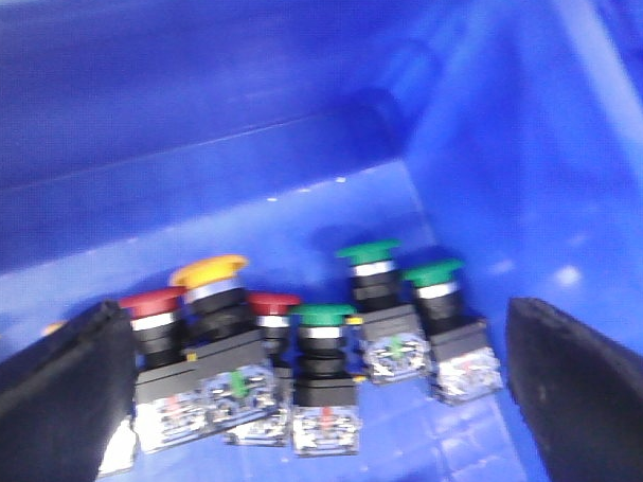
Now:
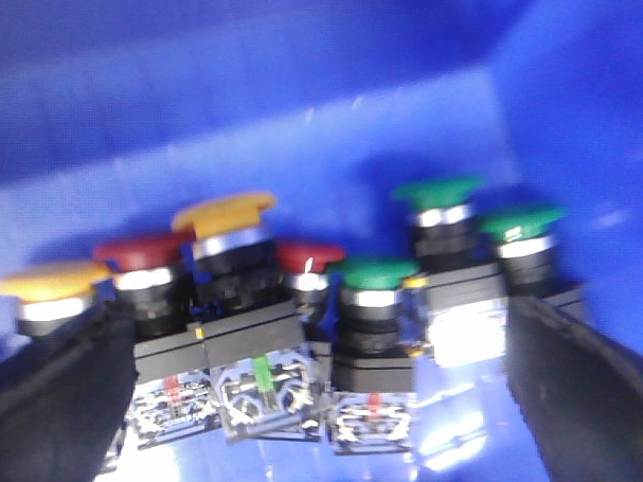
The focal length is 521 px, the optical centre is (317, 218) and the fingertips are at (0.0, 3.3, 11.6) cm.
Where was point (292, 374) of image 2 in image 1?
[258, 383]
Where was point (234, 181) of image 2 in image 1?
[217, 250]
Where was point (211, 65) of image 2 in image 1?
[197, 167]
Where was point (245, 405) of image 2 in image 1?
[225, 407]
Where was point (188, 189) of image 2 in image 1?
[183, 257]
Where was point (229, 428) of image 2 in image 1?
[214, 424]
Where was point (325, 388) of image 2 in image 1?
[287, 400]
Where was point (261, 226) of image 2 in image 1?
[236, 278]
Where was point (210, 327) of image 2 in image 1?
[198, 351]
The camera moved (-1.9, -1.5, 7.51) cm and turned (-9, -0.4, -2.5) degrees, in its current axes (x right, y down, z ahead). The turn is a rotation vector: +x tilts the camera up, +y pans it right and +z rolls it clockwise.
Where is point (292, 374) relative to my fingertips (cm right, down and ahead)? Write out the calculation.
Match in image 1: (258, 383)
Lens distortion: small
Corrected for the turn = (258, 383) rotated by (9, 0.4, 2.5) degrees = (259, 294)
Shift in y = 294 - 374 = -80 px
Pixels from centre = 294 - 218 = 76 px
Depth = (focal length * move down - pixels from centre * move ahead) / shift = (521 * (-1.5) - 76 * 7.51) / (-80) = (-781.5 - 570.76) / (-80) = -1352.26 / (-80) = 16.9 cm
Right of the camera = (x - centre x) * depth / focal length = (292 - 317) * 16.9 / 521 = -0.8 cm
Down from the camera = (y - centre y) * depth / focal length = (374 - 218) * 16.9 / 521 = 5.1 cm
Offset = (right, down, depth) - fingertips = (-0.8, 5.1, 16.9) - (0.0, 3.3, 11.6) = (-0.8, 1.8, 5.3) cm
If I closed now, would that point be between the fingertips? no
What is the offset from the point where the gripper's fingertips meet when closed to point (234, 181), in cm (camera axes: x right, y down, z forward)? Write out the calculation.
Match in image 1: (217, 250)
Lens distortion: small
Corrected for the turn = (217, 250) rotated by (9, 0.4, 2.5) degrees = (221, 164)
Shift in y = 164 - 181 = -17 px
Pixels from centre = 164 - 218 = -54 px
Depth = (focal length * move down - pixels from centre * move ahead) / shift = (521 * (-1.5) - (-54) * 7.51) / (-17) = (-781.5 - (-405.54)) / (-17) = -375.96 / (-17) = 22.1 cm
Right of the camera = (x - centre x) * depth / focal length = (234 - 317) * 22.1 / 521 = -3.5 cm
Down from the camera = (y - centre y) * depth / focal length = (181 - 218) * 22.1 / 521 = -1.6 cm
Offset = (right, down, depth) - fingertips = (-3.5, -1.6, 22.1) - (0.0, 3.3, 11.6) = (-3.5, -4.9, 10.5) cm
If I closed now, would that point be between the fingertips? no
